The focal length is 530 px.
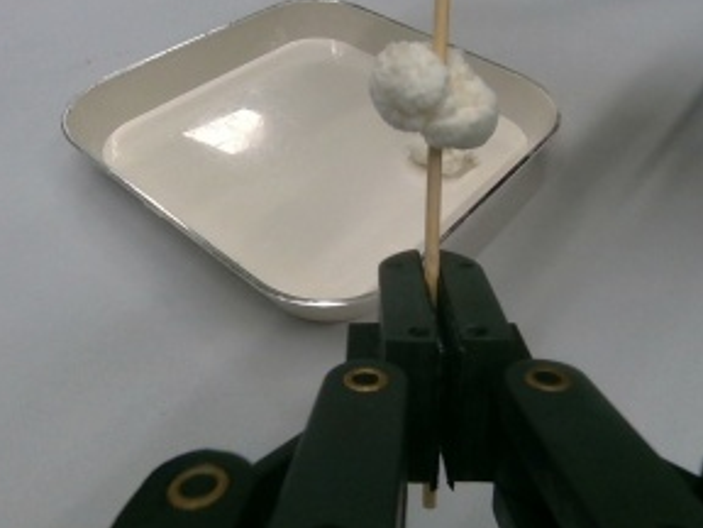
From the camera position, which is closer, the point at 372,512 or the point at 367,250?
the point at 372,512

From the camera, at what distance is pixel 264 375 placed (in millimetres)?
150

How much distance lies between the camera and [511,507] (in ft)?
0.230

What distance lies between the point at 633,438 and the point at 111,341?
5.58 inches

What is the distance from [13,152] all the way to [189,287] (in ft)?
0.341

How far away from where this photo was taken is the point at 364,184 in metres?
0.200

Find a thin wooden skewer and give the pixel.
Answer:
[435, 201]

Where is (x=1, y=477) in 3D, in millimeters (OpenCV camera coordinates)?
(-85, 52, 132)

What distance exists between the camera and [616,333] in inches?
6.34

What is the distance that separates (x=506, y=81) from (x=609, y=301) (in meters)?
0.108

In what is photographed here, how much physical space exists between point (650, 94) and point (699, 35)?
8.1 cm

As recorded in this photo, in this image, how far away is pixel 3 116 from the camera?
0.743ft

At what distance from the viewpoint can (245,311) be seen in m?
0.164

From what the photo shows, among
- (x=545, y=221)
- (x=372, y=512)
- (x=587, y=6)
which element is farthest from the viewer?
(x=587, y=6)

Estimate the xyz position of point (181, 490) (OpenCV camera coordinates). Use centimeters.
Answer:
(-1.8, 2.4, 5.8)

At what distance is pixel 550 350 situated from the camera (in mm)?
157

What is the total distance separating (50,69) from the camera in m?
0.250

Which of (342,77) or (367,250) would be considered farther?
(342,77)
